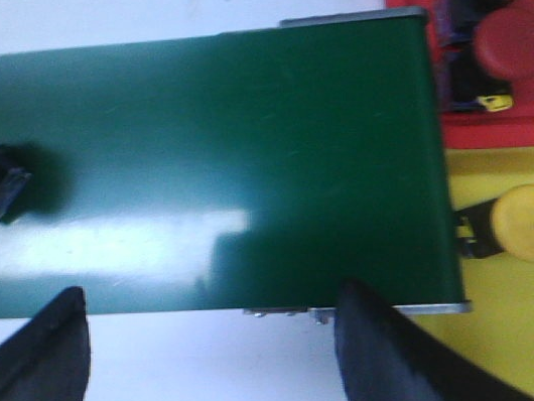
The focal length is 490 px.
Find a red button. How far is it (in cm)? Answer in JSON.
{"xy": [504, 40], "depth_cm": 25.2}
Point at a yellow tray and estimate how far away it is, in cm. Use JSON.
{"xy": [492, 336], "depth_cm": 30.4}
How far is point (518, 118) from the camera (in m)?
0.310
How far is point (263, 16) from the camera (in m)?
0.339
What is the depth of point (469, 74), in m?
0.283
